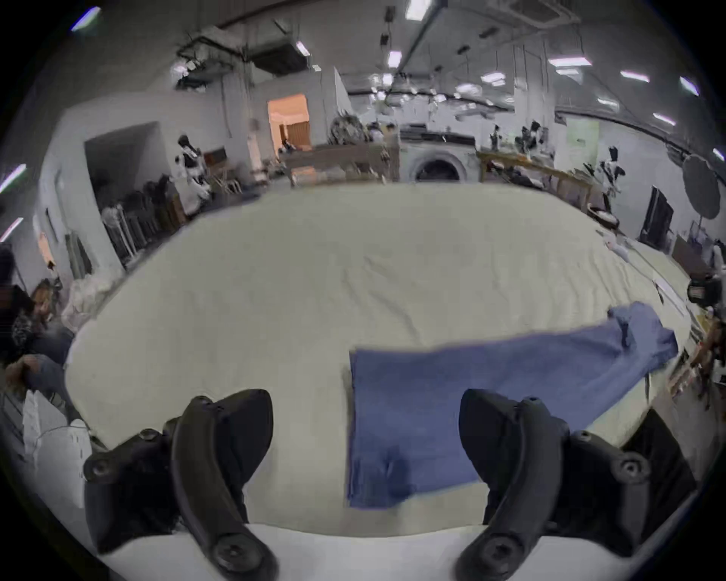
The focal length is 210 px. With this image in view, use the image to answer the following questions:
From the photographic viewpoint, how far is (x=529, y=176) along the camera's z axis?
126.6 centimetres

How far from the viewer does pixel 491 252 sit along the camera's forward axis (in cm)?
48.0

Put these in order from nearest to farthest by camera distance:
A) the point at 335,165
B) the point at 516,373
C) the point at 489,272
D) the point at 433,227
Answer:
the point at 516,373 < the point at 489,272 < the point at 433,227 < the point at 335,165

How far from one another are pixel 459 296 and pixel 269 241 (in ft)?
1.816

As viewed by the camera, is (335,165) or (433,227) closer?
(433,227)

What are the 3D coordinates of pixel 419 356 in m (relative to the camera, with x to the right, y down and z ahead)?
(0.073, 0.085, 0.268)

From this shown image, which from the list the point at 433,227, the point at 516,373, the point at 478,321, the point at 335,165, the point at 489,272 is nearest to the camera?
the point at 516,373

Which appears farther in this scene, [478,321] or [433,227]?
[433,227]

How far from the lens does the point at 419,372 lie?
0.249 meters

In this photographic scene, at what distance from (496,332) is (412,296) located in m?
0.153

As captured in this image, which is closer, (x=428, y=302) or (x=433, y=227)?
(x=428, y=302)

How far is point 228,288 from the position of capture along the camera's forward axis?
1.399 ft

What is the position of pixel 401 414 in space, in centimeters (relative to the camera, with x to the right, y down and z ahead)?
(4.2, 13.5, 20.9)

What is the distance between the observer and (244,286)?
0.429 meters

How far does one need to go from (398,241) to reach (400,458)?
48.0 centimetres

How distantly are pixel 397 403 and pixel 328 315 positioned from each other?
0.178 m

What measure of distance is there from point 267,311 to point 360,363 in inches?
7.80

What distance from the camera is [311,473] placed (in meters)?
0.162

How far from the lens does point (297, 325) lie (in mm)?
329

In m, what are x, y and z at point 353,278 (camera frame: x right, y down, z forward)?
(-0.019, -0.024, 0.422)

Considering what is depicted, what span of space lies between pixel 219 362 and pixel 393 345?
10.49 inches

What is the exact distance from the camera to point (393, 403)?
0.220 metres

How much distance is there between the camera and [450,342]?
282mm
